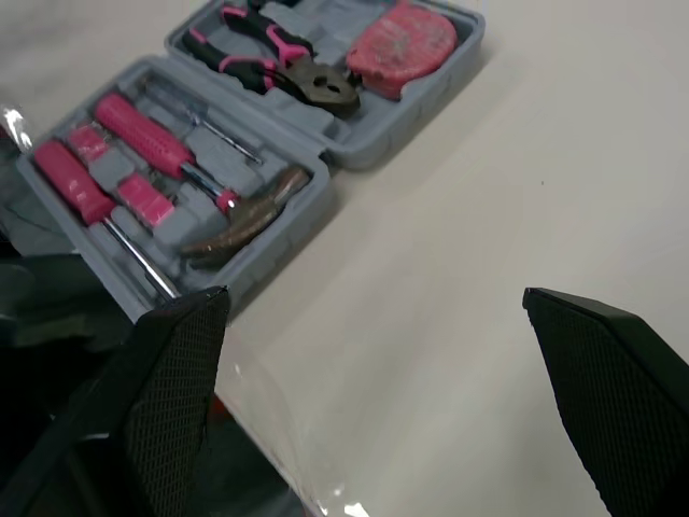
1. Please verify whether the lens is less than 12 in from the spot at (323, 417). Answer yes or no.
Yes.
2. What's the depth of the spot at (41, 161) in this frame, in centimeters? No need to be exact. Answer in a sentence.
The z-distance from the camera to the spot at (41, 161) is 27 cm.
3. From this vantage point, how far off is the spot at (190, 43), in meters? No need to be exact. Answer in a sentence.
The spot at (190, 43) appears at a camera distance of 0.30 m.
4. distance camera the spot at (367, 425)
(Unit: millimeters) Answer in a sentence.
Looking through the camera, the spot at (367, 425) is about 169 mm away.
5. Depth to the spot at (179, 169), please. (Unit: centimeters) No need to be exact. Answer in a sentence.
The depth of the spot at (179, 169) is 25 cm.
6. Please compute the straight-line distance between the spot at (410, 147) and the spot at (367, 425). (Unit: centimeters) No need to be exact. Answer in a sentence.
The actual distance between the spot at (410, 147) and the spot at (367, 425) is close to 14 cm.
